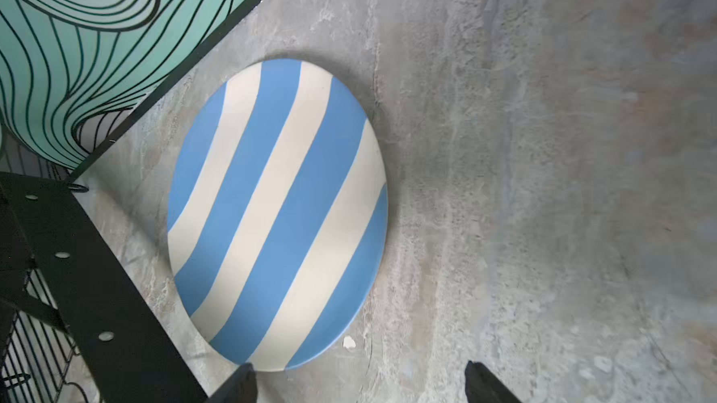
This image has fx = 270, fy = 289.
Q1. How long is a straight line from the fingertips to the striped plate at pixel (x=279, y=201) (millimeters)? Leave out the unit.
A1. 132

